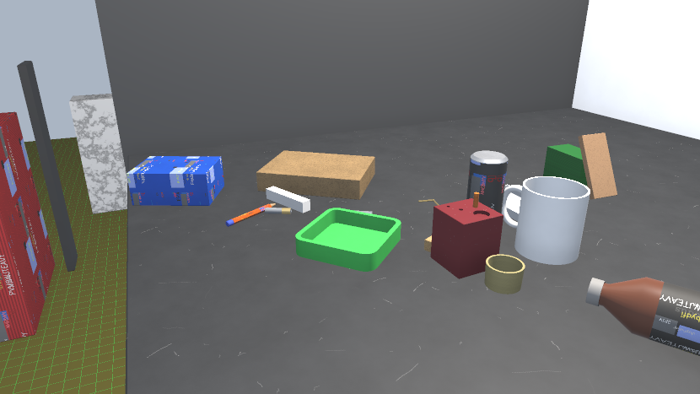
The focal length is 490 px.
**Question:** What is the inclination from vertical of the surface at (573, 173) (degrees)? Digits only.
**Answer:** 0

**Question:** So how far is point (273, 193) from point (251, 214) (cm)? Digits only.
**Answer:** 8

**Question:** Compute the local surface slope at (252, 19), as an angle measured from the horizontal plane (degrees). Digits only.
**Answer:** 90

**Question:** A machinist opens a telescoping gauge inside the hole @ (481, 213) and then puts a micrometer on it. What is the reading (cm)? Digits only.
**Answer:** 2

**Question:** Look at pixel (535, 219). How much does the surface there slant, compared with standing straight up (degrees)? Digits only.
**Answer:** 0

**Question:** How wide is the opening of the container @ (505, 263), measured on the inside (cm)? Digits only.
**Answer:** 4

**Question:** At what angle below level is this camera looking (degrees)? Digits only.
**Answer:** 22

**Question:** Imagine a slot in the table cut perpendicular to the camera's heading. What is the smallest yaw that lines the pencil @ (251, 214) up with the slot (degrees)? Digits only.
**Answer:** 51

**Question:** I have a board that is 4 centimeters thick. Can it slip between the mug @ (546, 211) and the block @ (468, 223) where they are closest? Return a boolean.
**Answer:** True

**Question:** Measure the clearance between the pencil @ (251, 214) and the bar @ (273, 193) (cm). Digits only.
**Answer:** 1

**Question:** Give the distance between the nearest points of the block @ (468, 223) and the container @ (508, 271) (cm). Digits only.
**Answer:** 1

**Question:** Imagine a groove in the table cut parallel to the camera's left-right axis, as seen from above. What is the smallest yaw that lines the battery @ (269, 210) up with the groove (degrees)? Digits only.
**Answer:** 4

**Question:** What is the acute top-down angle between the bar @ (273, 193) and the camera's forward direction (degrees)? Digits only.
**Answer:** 48

